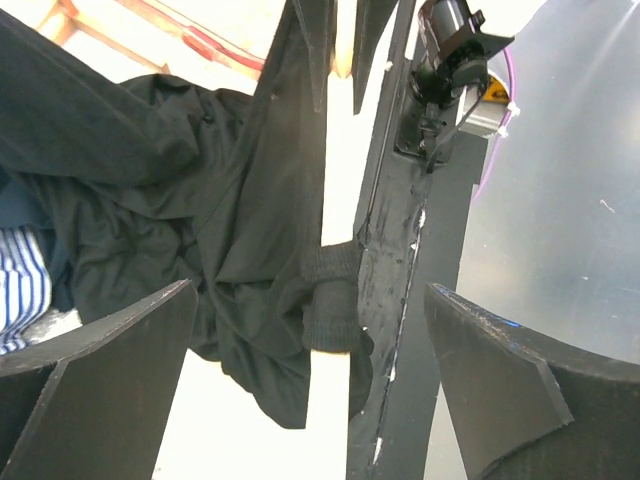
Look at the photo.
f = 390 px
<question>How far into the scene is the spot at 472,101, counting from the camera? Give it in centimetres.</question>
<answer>~50.0cm</answer>
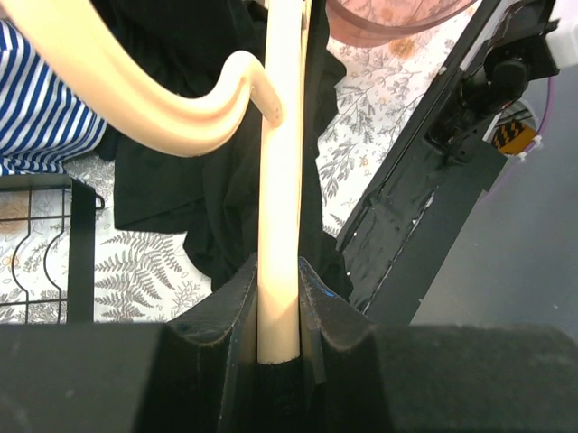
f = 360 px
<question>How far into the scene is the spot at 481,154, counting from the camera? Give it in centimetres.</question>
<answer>~49.3cm</answer>
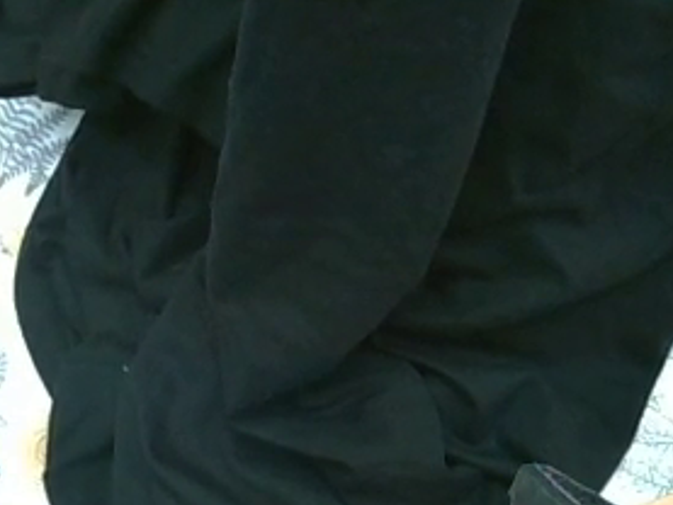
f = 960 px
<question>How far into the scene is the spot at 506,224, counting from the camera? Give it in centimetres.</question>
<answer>~35.2cm</answer>
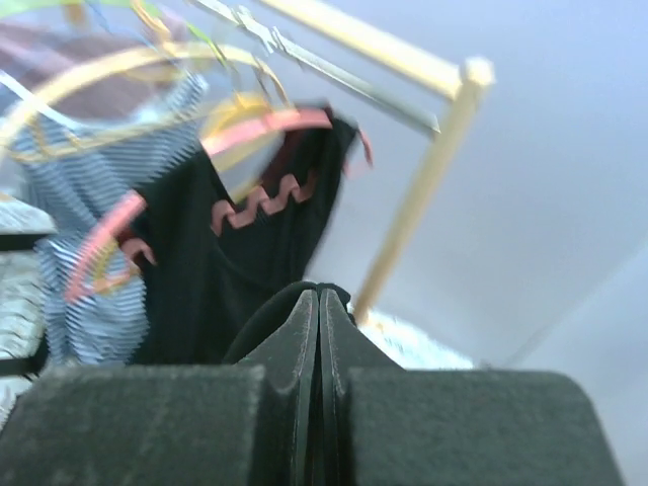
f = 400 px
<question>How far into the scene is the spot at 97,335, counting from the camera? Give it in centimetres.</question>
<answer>~60.8cm</answer>
